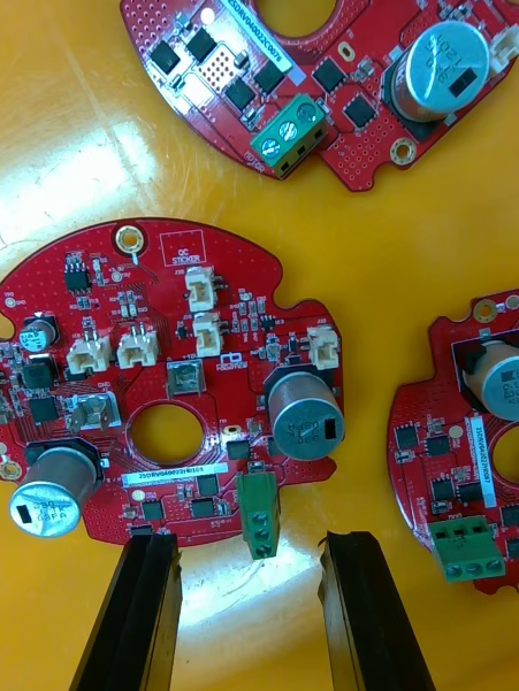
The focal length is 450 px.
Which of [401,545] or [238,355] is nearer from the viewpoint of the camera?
[238,355]

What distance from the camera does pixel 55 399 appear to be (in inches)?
4.35

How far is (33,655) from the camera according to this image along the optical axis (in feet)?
0.46

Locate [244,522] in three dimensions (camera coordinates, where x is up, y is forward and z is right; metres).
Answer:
(-0.045, 0.116, -0.004)

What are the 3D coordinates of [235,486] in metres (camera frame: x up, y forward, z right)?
(-0.039, 0.124, -0.007)

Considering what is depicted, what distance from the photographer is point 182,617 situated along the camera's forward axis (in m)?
0.14

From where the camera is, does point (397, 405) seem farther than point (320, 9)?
Yes

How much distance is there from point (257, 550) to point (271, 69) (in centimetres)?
11.6

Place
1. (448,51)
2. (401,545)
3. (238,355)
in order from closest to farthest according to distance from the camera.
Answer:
(448,51) → (238,355) → (401,545)

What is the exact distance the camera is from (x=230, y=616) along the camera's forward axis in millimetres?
140

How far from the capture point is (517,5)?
0.10m

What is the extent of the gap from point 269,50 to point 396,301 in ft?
0.22

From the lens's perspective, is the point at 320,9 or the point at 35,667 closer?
the point at 320,9

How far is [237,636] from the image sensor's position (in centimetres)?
14.2

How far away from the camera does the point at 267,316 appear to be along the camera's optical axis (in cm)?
10.7

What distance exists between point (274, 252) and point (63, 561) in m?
0.11

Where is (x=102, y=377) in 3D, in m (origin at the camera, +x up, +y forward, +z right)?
(-0.008, 0.110, -0.038)

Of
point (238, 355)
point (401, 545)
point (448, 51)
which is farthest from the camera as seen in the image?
point (401, 545)

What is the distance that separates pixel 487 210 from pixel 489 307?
2.5 cm

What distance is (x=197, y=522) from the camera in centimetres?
12.7

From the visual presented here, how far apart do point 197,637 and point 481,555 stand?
3.48 inches

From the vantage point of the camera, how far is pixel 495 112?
0.354 feet

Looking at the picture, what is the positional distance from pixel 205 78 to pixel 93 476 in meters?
0.10
